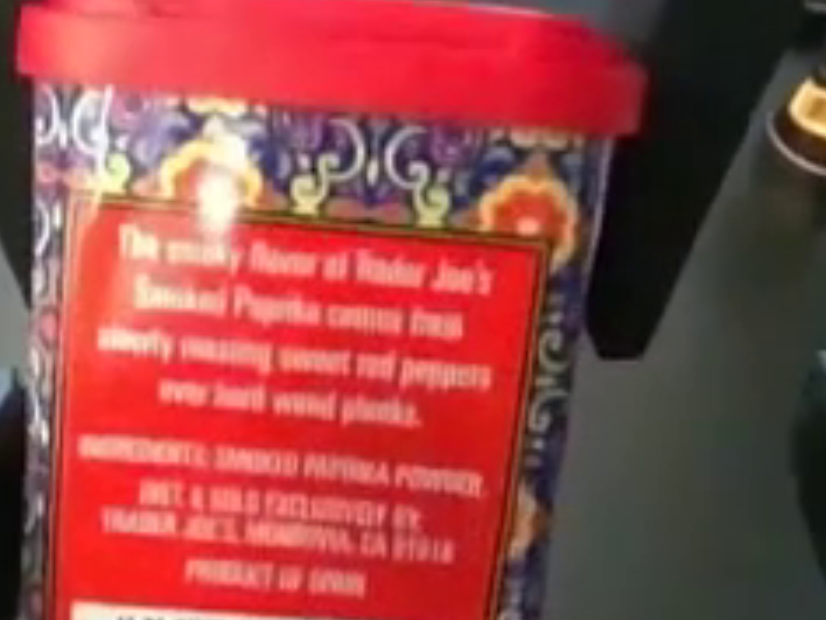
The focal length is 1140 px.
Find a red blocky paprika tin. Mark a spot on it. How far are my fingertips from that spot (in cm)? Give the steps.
Where the fingertips would meet: pixel (415, 429), depth ≈ 11.0 cm
Red blocky paprika tin: pixel (327, 152), depth ≈ 7.4 cm
Ahead = object depth - fingertip depth = 7.4 - 11.0 = -3.6 cm
Right of the fingertips ≈ -0.9 cm
Down from the fingertips ≈ -2.4 cm
Distance = √(ahead² + right² + down²) = √((-3.6)² + (-0.9)² + (-2.4)²) = 4.4 cm
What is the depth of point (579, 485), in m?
0.43
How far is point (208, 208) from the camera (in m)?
0.07
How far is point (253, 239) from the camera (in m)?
0.07
